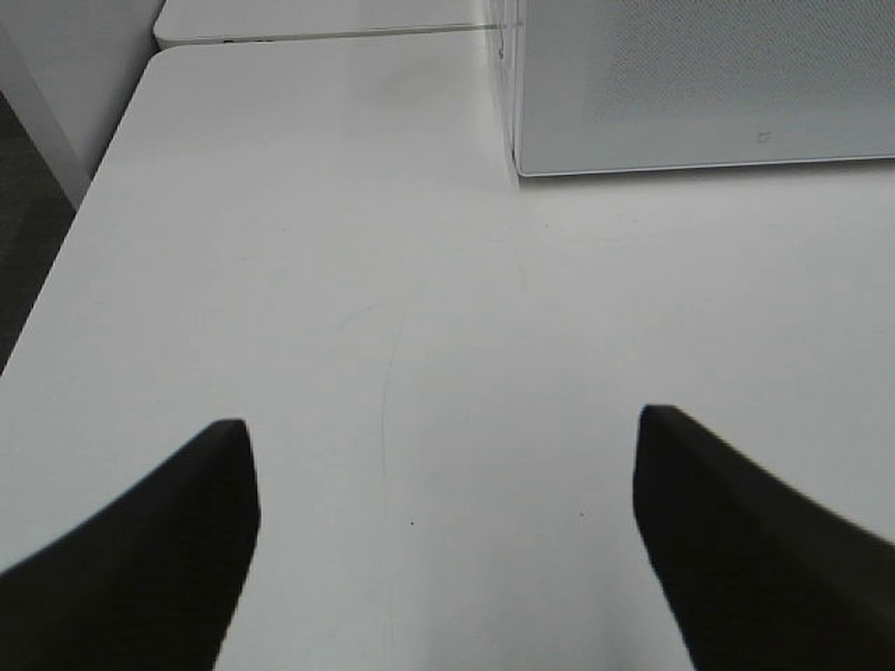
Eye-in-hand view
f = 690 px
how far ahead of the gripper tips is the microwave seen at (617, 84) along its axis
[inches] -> 14.8
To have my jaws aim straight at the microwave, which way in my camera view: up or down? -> up
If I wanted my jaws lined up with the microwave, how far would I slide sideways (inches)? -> 4.7 right
